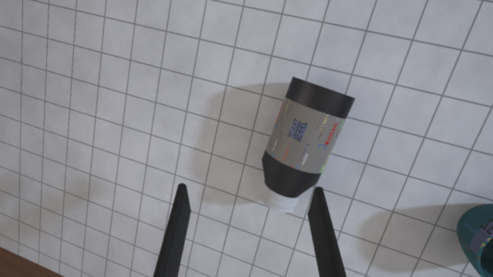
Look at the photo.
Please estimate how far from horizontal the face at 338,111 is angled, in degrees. 40
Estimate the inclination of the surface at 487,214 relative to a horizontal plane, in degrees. 83
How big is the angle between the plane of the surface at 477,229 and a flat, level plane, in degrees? 87
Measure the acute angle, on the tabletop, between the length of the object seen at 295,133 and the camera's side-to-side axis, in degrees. 71
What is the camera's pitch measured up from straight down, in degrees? 18
